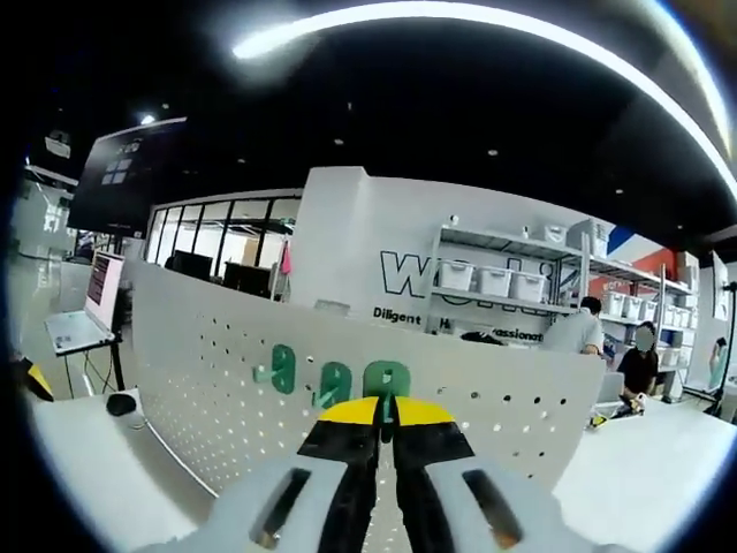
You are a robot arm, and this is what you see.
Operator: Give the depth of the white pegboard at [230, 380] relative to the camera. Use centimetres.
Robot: The depth is 20.4 cm.
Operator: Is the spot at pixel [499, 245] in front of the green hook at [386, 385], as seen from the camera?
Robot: No
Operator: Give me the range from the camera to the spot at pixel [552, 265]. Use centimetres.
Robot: 243.9 cm from the camera.
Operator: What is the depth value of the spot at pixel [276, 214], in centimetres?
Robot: Looks like 367.1 cm.
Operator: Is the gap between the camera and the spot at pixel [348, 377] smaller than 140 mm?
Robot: No
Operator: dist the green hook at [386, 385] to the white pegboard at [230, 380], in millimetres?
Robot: Approximately 187 mm.
